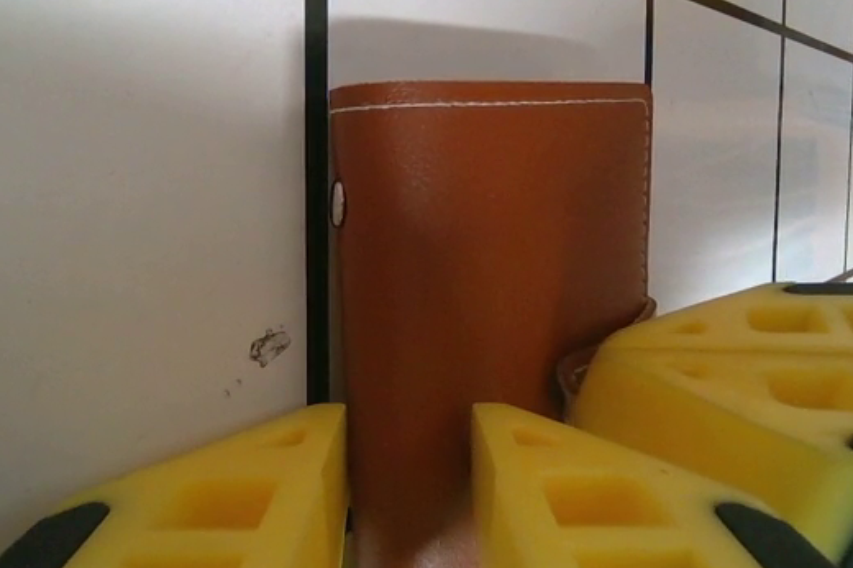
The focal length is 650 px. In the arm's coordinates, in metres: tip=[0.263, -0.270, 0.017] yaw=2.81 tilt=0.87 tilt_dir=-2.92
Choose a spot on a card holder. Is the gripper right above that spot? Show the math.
Card holder: at (486, 274)
Spot straight below the gripper: (410, 432)
Offset right in the picture ≈ 0.009 m
Offset up in the picture ≈ 0.023 m
Picture right, in the arm's axes = (cos(yaw), sin(yaw)) = (cos(2.81), sin(2.81)) = (-0.946, 0.326)
Picture up, in the arm's axes = (-sin(yaw), cos(yaw)) = (-0.326, -0.946)
Move = offset right × picture right + offset up × picture up = 0.009 × (-0.946, 0.326) + 0.023 × (-0.326, -0.946) = (-0.016, -0.019) m
Goal = tip + move = (0.263, -0.270) + (-0.016, -0.019) = (0.247, -0.289) m
Length of the move = √((-0.016)² + (-0.019)²) = 0.025 m
Lined up (within 0.02 m)? 0.025 ≥ 0.02, so no
